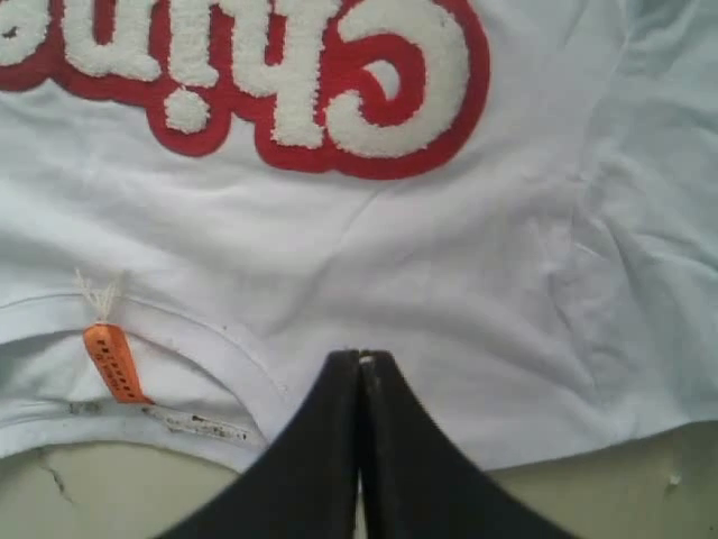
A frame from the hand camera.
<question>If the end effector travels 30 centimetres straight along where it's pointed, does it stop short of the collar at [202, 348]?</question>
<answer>No</answer>
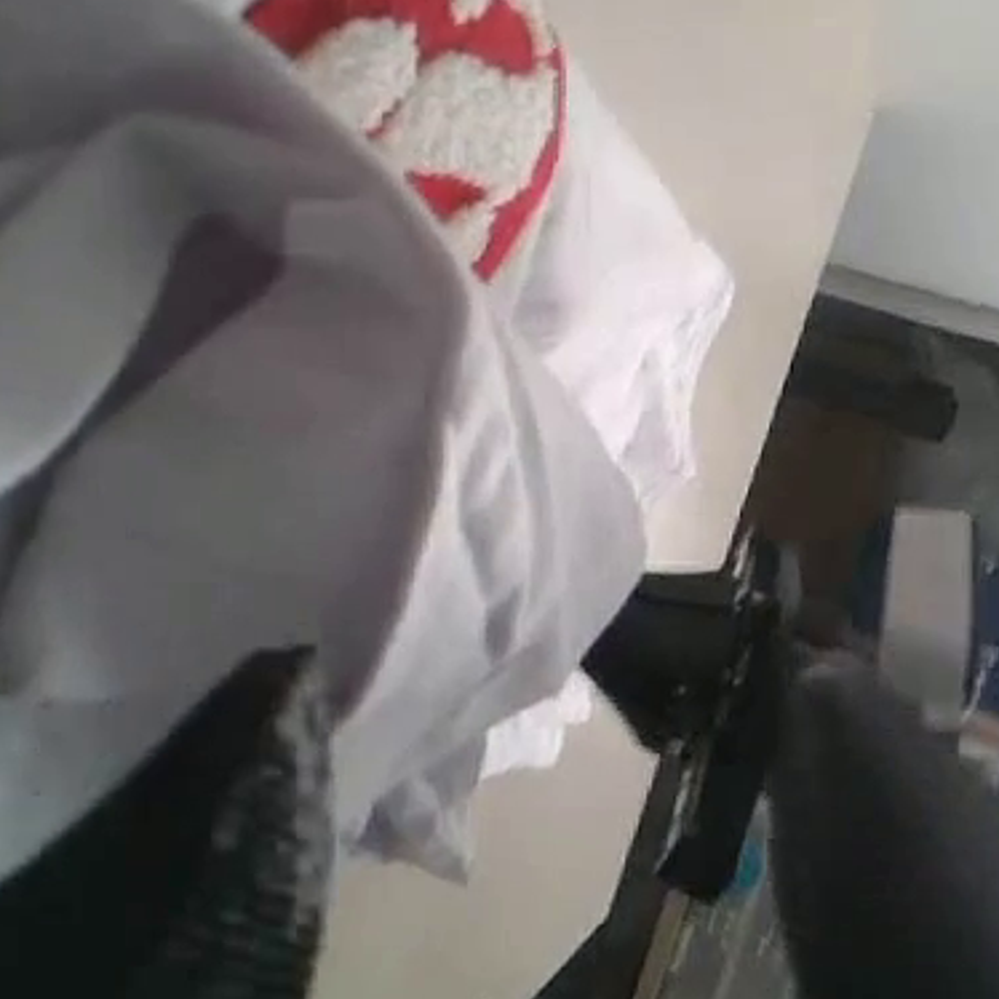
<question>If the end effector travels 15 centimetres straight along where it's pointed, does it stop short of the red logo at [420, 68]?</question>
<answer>No</answer>
